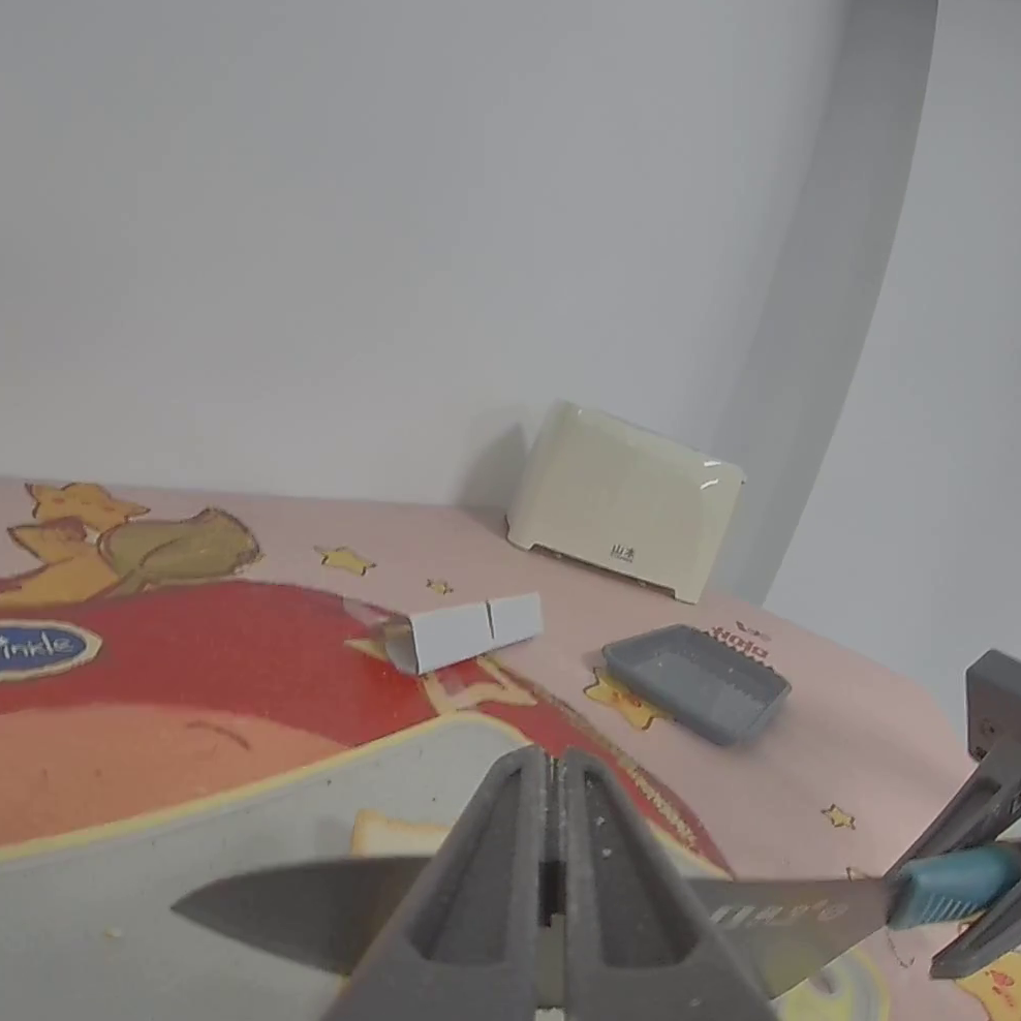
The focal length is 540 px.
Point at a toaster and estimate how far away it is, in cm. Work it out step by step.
Location: (620, 499)
Opposite edges: (527, 466), (721, 541)
Size in pixels = √((721 − 527)² + (541 − 466)²) = 208 px
Real size ≈ 23.4 cm
Depth = focal length × real size ÷ size in pixels = 540 × 23.4 ÷ 208 = 60.8 cm
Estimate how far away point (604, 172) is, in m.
0.626
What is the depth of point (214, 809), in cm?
12.9
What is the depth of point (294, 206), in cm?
34.0
